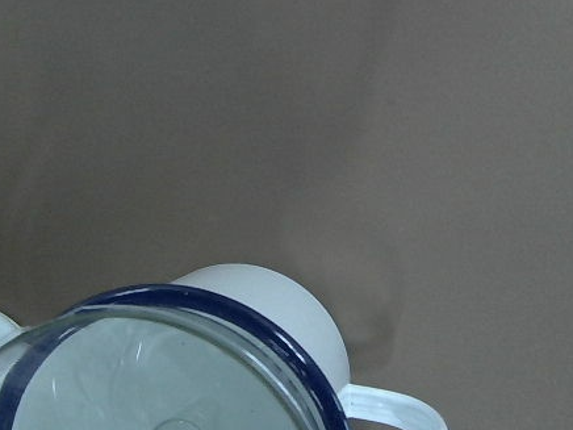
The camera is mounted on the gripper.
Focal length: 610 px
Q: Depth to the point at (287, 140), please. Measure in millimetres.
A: 267
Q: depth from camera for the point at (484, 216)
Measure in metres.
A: 0.257
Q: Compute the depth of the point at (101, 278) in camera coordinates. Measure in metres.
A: 0.284
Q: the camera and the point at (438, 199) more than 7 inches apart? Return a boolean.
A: True
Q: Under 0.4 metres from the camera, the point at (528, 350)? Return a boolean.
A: True
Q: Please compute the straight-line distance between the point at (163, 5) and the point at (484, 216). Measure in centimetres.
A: 16.7
